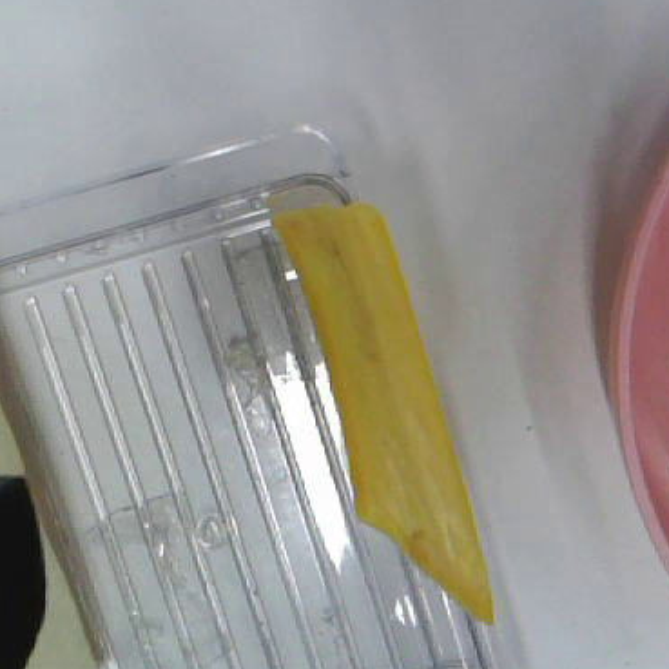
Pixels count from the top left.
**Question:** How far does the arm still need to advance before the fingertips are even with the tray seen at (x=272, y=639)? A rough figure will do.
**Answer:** 10 cm along the approach axis.

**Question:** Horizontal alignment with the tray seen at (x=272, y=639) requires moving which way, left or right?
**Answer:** Left for the tray seen at (x=272, y=639).

